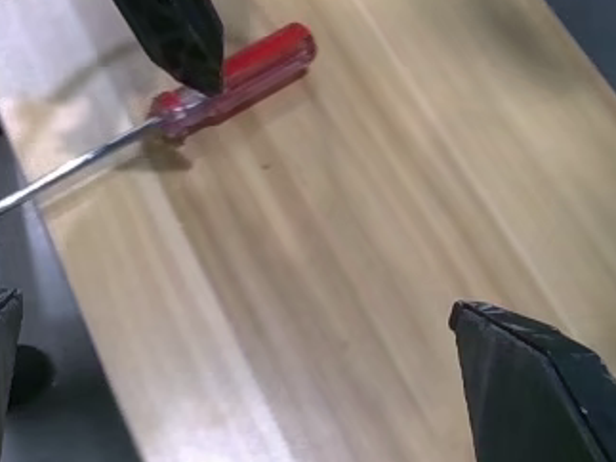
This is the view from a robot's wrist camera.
How long would a straight line from the surface at (103, 8) to the surface at (475, 33) be?
a) 0.31 m
b) 0.19 m
c) 0.07 m
d) 0.12 m

b

How far back from the lens is the surface at (103, 8)?
a) 0.37 m
b) 0.65 m

a

Which is at a greater distance from the camera, the surface at (149, 382) or the surface at (603, 119)?
a) the surface at (603, 119)
b) the surface at (149, 382)

a

Does the camera see the surface at (409, 455) at a greater distance than the surface at (233, 52)?
a) Yes
b) No

b

